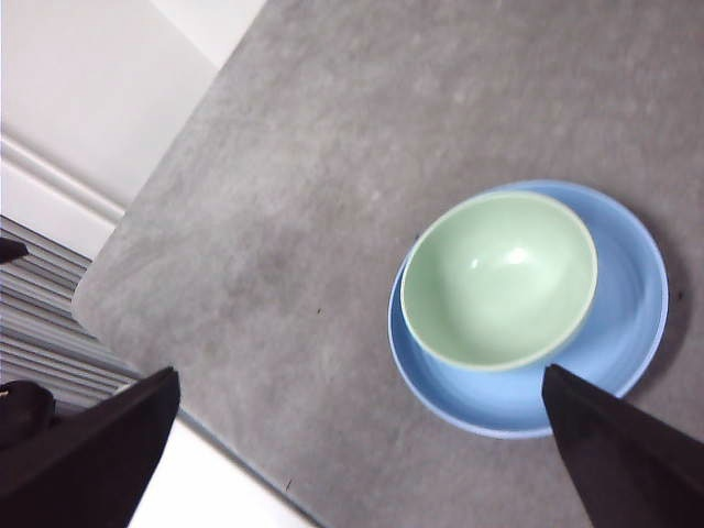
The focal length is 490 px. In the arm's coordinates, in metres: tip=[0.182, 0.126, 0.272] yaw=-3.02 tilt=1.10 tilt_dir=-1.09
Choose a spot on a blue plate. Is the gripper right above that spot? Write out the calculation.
Blue plate: pixel (490, 404)
Spot straight below the gripper: (598, 522)
Offset right in the image ≈ -0.051 m
Offset up in the image ≈ 0.078 m
Image right, in the arm's axes = (cos(yaw), sin(yaw)) = (cos(-3.02), sin(-3.02)) = (-0.993, -0.121)
Image up, in the arm's axes = (-sin(yaw), cos(yaw)) = (0.121, -0.993)
Move = offset right × image right + offset up × image up = -0.051 × (-0.993, -0.121) + 0.078 × (0.121, -0.993) = (0.060, -0.071) m
New position = tip + move = (0.182, 0.126) + (0.060, -0.071) = (0.242, 0.055) m
Distance to move = √(0.060² + (-0.071)²) = 0.093 m
Lined up (within 0.02 m)? 0.093 ≥ 0.02, so no
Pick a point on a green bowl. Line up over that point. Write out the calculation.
Green bowl: pixel (499, 281)
Spot straight below the gripper: (598, 522)
Offset right in the image ≈ -0.027 m
Offset up in the image ≈ 0.174 m
Image right, in the arm's axes = (cos(yaw), sin(yaw)) = (cos(-3.02), sin(-3.02)) = (-0.993, -0.121)
Image up, in the arm's axes = (-sin(yaw), cos(yaw)) = (0.121, -0.993)
Move = offset right × image right + offset up × image up = -0.027 × (-0.993, -0.121) + 0.174 × (0.121, -0.993) = (0.048, -0.170) m
New position = tip + move = (0.182, 0.126) + (0.048, -0.170) = (0.230, -0.044) m
Distance to move = √(0.048² + (-0.170)²) = 0.177 m
Lined up before the move (within 0.02 m)? 0.177 ≥ 0.02, so no
